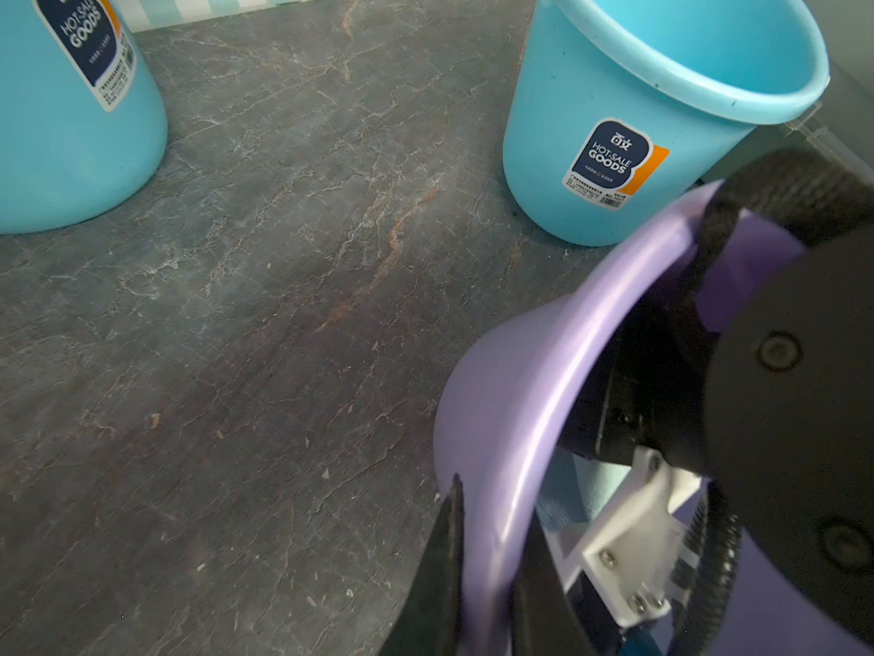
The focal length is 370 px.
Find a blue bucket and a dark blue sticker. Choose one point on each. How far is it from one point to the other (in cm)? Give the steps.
Blue bucket: pixel (650, 80), depth ≈ 19.8 cm
Dark blue sticker: pixel (614, 153), depth ≈ 25.8 cm
Difference in the image plane ≈ 1.2 cm
Depth difference = 25.8 − 19.8 = 6.0 cm
Total distance = √(difference in the image plane² + depth difference²) = √(1.2² + 6.0²) = 6.1 cm
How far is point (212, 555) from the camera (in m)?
0.216
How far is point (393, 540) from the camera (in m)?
0.239
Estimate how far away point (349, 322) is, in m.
0.289
